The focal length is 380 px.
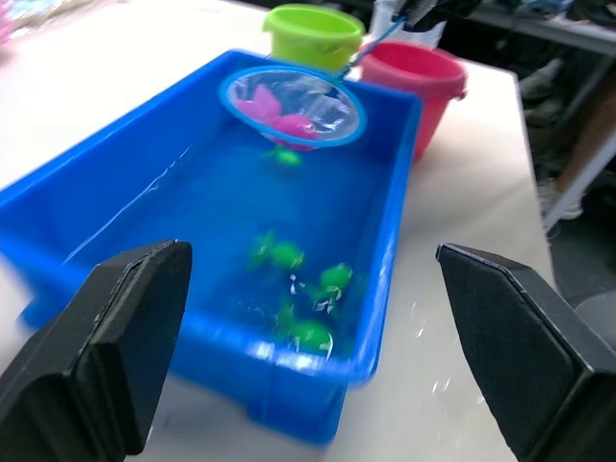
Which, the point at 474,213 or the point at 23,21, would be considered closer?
the point at 474,213

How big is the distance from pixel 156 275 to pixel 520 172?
491mm

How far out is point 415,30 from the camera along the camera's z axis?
247 mm

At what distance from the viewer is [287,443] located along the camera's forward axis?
18.7cm

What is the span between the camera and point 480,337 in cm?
7.9

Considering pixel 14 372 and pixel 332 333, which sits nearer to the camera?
pixel 14 372

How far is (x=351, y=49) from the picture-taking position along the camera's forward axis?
1.405 feet

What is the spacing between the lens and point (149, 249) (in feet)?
0.26

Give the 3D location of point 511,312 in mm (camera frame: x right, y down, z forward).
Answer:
(38, 15, 68)

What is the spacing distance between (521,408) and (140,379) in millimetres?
67

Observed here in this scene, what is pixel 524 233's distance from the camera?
14.57 inches

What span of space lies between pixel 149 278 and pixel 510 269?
0.07m

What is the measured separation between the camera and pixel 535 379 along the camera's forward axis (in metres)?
0.06

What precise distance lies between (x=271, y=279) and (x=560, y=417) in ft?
0.67

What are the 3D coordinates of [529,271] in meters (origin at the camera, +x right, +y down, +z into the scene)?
(0.043, 0.008, 0.071)

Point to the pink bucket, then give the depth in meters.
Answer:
(414, 81), 0.349 meters

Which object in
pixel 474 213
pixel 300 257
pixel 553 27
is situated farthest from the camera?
pixel 553 27

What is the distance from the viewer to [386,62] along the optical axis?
0.43 metres
